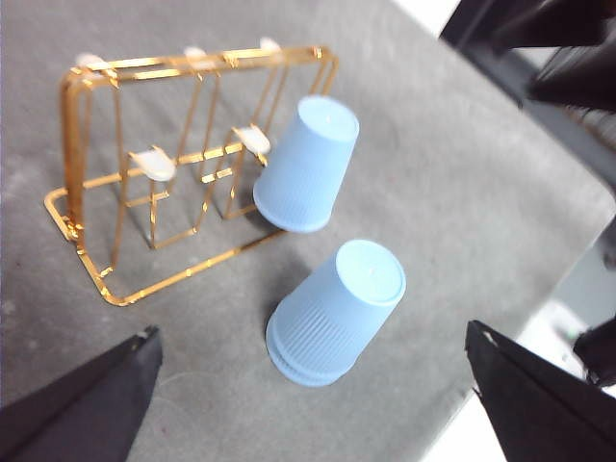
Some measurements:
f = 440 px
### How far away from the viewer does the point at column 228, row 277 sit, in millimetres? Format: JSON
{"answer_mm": 414}

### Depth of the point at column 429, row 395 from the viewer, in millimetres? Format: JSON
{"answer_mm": 421}

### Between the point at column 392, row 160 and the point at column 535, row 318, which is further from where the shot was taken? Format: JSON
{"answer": "point at column 392, row 160"}

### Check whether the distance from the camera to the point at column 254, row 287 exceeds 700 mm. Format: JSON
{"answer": false}

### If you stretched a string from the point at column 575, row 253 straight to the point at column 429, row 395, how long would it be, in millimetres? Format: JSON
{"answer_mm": 391}

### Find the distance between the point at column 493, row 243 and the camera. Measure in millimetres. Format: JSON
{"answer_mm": 601}

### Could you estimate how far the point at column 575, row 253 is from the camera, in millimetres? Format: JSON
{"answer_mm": 662}

